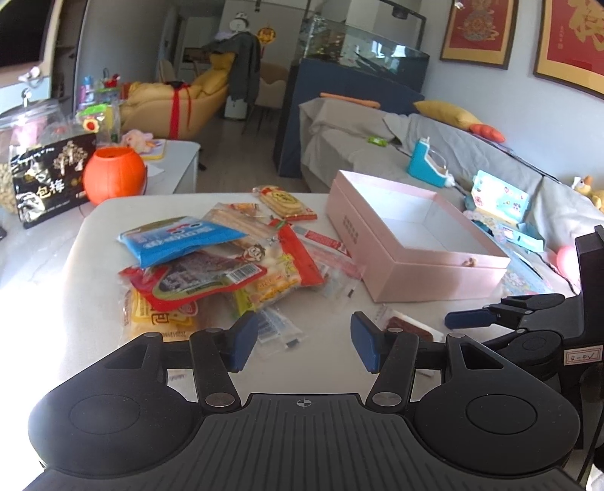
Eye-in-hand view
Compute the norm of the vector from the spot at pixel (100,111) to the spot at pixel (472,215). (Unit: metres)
1.068 metres
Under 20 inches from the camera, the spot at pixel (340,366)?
yes
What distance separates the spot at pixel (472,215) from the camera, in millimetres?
775 millimetres
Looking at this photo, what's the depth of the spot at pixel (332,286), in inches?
11.3 inches
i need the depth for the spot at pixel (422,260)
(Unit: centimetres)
27.1 centimetres
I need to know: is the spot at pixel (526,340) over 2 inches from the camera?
yes
